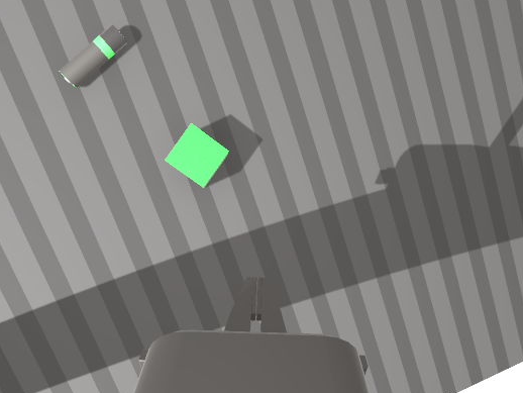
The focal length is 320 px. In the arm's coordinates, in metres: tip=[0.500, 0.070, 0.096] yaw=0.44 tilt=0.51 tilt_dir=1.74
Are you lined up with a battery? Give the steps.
Battery: pixel (93, 56)
Spot straight below the gripper: (234, 238)
Gap right in the image: about -0.135 m
Gap up in the image: about 0.168 m
Image right, in the arm's axes = (cos(yaw), sin(yaw)) = (cos(0.44), sin(0.44)) = (0.905, 0.426)
Image up, in the arm's axes = (-sin(yaw), cos(yaw)) = (-0.426, 0.905)
Move = gap right * image right + gap up * image up = -0.135 * (0.905, 0.426) + 0.168 * (-0.426, 0.905) = (-0.194, 0.095) m
New position = tip + move = (0.500, 0.070) + (-0.194, 0.095) = (0.306, 0.165) m
Distance to move = sqrt((-0.194)^2 + 0.095^2) = 0.216 m
Lined up (within 0.02 m)? 0.216 >= 0.02, so no
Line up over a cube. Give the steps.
Cube: pixel (197, 156)
Spot straight below the gripper: (234, 238)
Gap right in the image: about -0.040 m
Gap up in the image: about 0.081 m
Image right, in the arm's axes = (cos(yaw), sin(yaw)) = (cos(0.44), sin(0.44)) = (0.905, 0.426)
Image up, in the arm's axes = (-sin(yaw), cos(yaw)) = (-0.426, 0.905)
Move = gap right * image right + gap up * image up = -0.040 * (0.905, 0.426) + 0.081 * (-0.426, 0.905) = (-0.071, 0.056) m
New position = tip + move = (0.500, 0.070) + (-0.071, 0.056) = (0.429, 0.126) m
Distance to move = sqrt((-0.071)^2 + 0.056^2) = 0.090 m
Lined up before moving (within 0.02 m)? 0.090 >= 0.02, so no
